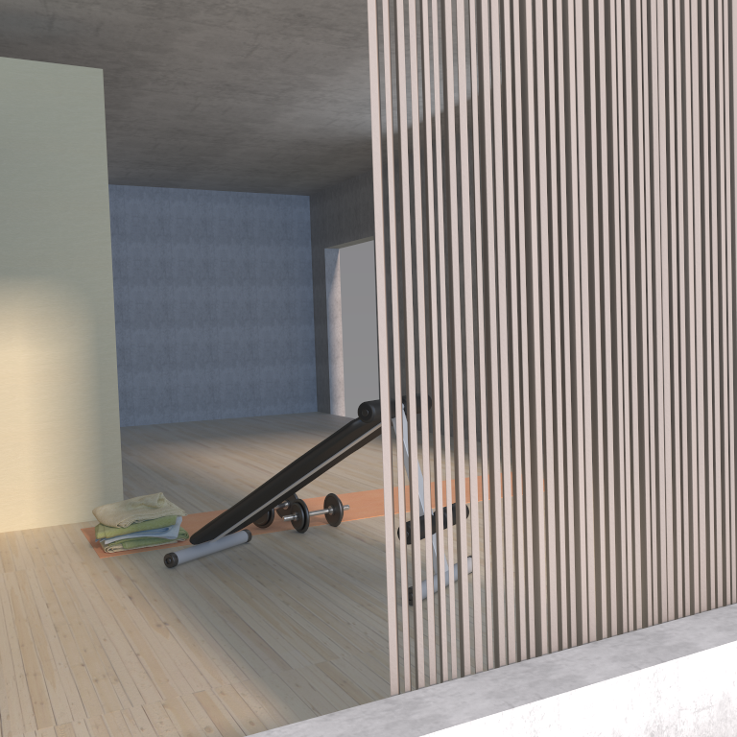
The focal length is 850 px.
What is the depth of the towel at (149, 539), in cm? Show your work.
Edges: (103, 547), (188, 534)
True size ≈ 43.0 cm
Size in pixels = √((188 − 103)² + (547 − 534)²) = 86 px
Distance from the camera = focal length × true size ÷ size in pixels = 850 × 43.0 ÷ 86 = 425.0 cm
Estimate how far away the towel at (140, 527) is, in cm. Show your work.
Edges: (95, 532), (178, 521)
True size ≈ 41.4 cm
Size in pixels = √((178 − 95)² + (532 − 521)²) = 84 px
Distance from the camera = focal length × true size ÷ size in pixels = 850 × 41.4 ÷ 84 = 418.9 cm
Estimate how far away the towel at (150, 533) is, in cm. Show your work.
Edges: (105, 543), (182, 520)
True size ≈ 40.0 cm
Size in pixels = √((182 − 105)² + (543 − 520)²) = 80 px
Distance from the camera = focal length × true size ÷ size in pixels = 850 × 40.0 ÷ 80 = 425.0 cm
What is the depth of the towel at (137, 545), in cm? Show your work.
Edges: (104, 550), (181, 539)
True size ≈ 39.0 cm
Size in pixels = √((181 − 104)² + (550 − 539)²) = 78 px
Distance from the camera = focal length × true size ÷ size in pixels = 850 × 39.0 ÷ 78 = 425.0 cm
